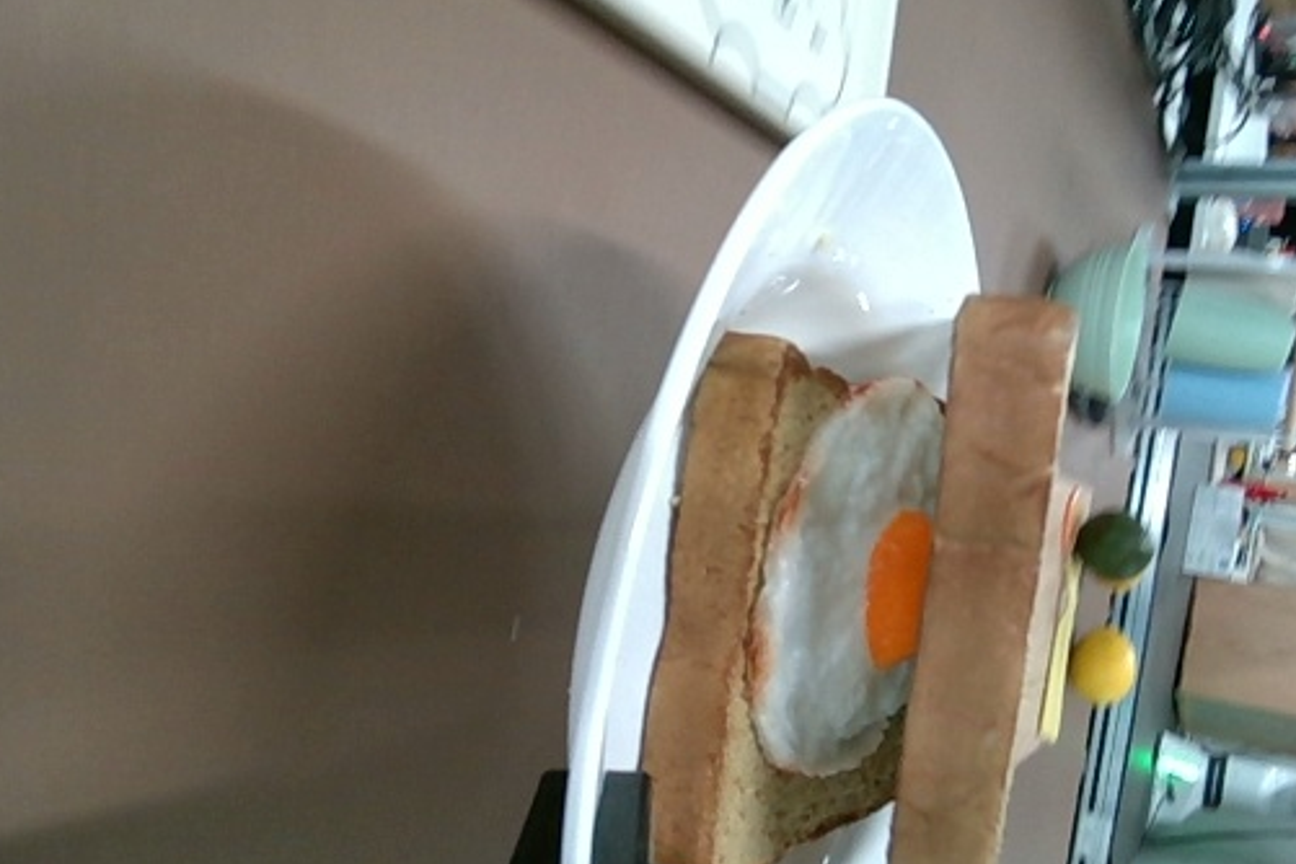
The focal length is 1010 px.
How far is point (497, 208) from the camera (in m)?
0.241
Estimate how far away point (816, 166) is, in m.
0.166
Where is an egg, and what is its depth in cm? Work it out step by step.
Location: (847, 554)
Edges: (816, 775), (871, 383)
Size in the image = sqrt((871 - 816)**2 + (775 - 383)**2) = 396 px
Real size ~ 7.2 cm
Depth = focal length * real size / size in the image = 1010 * 7.2 / 396 = 18.4 cm
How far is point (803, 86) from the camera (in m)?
0.361
